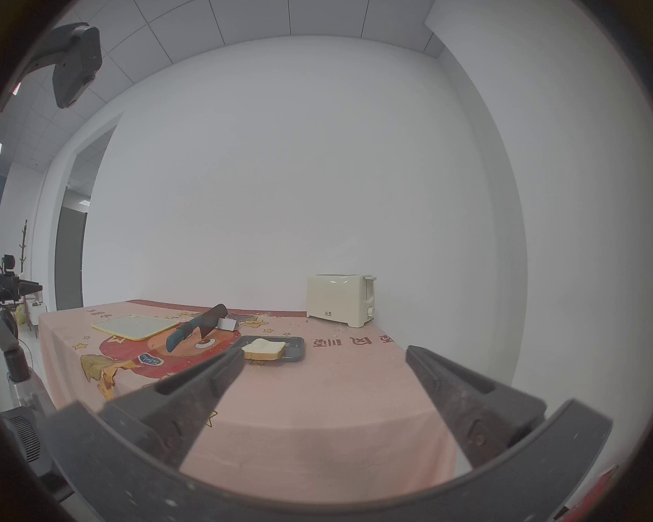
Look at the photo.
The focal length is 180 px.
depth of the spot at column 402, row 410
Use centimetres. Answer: 17.2 centimetres
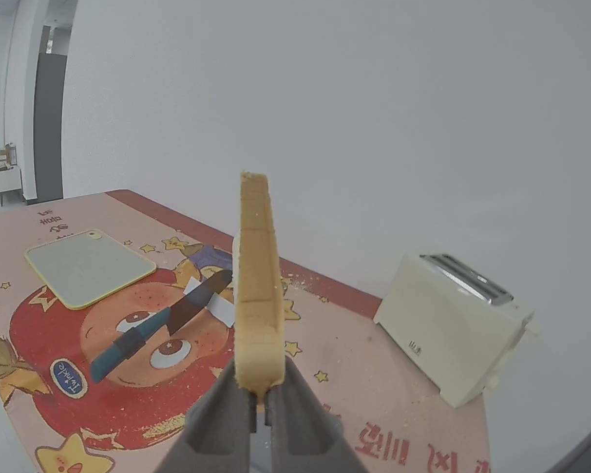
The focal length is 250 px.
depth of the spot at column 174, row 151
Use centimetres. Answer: 71.6 centimetres
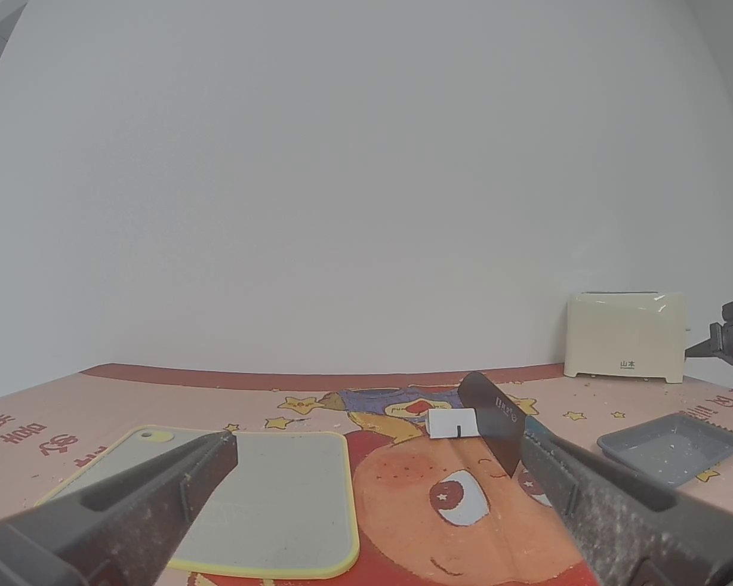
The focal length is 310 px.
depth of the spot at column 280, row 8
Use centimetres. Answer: 55.1 centimetres
